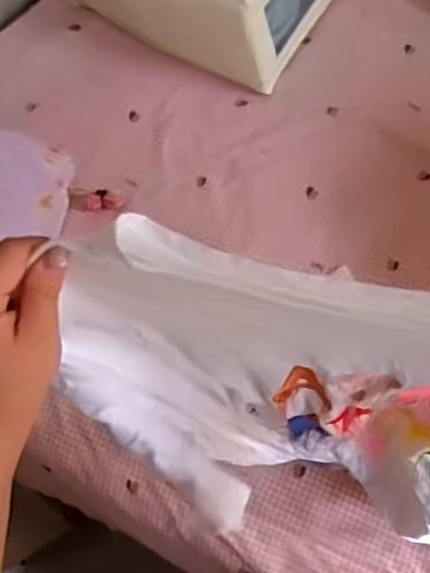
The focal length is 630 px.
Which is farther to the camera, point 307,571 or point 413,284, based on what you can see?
point 413,284

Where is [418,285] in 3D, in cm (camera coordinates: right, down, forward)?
(28.3, -0.1, 86.3)

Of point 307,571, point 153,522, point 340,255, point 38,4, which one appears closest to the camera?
point 307,571

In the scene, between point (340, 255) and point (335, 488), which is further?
point (340, 255)

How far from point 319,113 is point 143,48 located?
0.306m

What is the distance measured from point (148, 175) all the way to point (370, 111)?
354 millimetres

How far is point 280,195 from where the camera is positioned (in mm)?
969

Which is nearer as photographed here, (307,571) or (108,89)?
(307,571)

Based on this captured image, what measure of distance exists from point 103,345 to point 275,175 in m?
0.615

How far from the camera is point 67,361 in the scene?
41.2 centimetres

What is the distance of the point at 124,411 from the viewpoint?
0.441 m

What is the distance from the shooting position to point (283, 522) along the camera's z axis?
0.732m

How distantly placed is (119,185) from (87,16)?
33.1 cm

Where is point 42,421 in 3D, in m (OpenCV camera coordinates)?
(-0.223, 0.183, 0.855)

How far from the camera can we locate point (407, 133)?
99.7 cm

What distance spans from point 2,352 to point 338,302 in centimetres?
17.5

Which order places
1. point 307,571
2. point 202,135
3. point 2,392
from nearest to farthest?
point 2,392 < point 307,571 < point 202,135

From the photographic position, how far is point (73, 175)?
1.031 metres

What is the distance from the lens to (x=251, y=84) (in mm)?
1022

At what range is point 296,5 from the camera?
103.9cm

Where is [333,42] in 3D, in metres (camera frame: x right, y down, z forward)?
(0.200, -0.385, 1.110)

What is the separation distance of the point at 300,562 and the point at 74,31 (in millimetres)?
913

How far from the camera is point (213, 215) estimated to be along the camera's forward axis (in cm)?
96.6
